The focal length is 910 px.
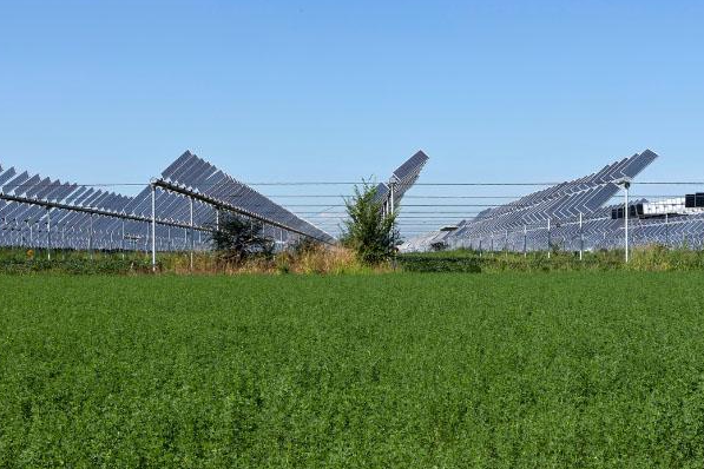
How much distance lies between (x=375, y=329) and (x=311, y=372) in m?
2.99

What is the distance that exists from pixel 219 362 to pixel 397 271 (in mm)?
18635

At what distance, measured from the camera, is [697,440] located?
5.29 metres

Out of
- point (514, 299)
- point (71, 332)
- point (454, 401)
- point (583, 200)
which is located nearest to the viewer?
point (454, 401)

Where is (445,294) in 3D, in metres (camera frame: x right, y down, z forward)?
(1.63, 1.05, 15.84)

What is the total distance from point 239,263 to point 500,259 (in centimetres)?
952

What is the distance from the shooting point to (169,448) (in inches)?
207

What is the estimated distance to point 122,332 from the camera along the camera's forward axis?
405 inches

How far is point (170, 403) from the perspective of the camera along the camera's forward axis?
617 cm

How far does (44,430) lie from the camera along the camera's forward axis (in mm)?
5613

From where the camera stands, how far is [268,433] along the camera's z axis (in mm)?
5462

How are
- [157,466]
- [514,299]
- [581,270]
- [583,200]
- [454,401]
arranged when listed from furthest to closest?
[583,200] → [581,270] → [514,299] → [454,401] → [157,466]

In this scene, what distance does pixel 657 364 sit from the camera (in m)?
7.71

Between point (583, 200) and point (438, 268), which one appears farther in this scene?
point (583, 200)

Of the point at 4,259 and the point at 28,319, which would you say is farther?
the point at 4,259

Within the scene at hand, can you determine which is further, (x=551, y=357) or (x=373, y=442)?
(x=551, y=357)

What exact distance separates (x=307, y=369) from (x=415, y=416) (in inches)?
79.0

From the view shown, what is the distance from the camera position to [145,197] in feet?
154

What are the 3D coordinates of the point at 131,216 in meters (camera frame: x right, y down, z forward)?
(-11.57, -0.94, 48.19)

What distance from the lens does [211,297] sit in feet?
50.5

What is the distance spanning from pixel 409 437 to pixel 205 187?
90.4 ft

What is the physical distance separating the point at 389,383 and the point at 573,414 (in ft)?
5.32

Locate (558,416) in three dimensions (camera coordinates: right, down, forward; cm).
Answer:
(130, 115, 564)
